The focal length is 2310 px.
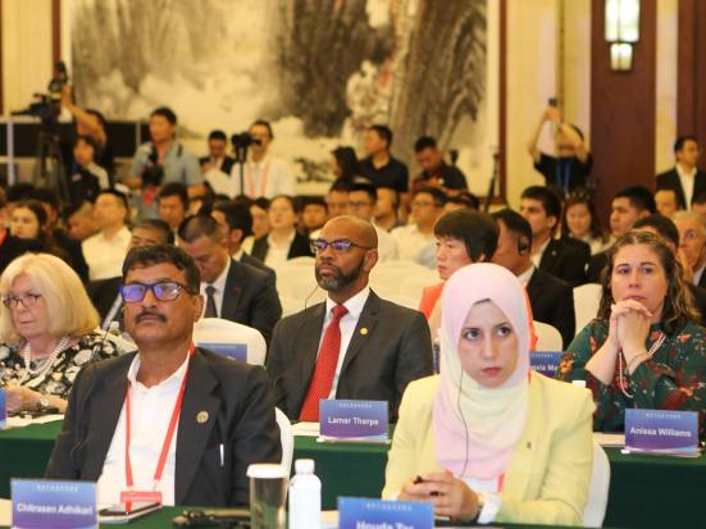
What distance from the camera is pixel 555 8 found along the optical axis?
70.6 feet

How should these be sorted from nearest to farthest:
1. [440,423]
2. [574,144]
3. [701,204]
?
1. [440,423]
2. [701,204]
3. [574,144]

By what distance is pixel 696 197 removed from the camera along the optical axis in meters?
16.5

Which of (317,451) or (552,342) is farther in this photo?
(552,342)

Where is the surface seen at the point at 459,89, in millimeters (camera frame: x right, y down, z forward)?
(1021, -1686, 22153)

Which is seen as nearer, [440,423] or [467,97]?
[440,423]

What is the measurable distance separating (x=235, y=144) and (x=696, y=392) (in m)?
12.9

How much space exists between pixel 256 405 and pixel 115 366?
0.42 m

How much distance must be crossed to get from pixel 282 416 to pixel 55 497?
1.42 meters

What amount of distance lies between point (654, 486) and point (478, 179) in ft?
51.0

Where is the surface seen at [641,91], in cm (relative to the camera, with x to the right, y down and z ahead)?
(267, -160, 2135)

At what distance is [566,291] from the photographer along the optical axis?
10.8 meters

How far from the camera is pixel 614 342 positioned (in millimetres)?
7049

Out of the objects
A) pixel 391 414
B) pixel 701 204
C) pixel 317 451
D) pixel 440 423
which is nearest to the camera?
pixel 440 423

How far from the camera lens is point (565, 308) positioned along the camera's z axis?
10739 millimetres

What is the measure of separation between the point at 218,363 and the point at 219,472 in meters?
0.31

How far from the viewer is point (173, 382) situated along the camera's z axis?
5.96 m

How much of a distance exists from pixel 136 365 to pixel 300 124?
16970mm

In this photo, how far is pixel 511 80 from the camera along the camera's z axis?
21878 mm

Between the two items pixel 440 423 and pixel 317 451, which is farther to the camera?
pixel 317 451

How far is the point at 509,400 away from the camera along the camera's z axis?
17.6ft

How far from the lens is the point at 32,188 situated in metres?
16.8

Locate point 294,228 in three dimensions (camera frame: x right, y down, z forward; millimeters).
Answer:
(-425, -259, 16653)
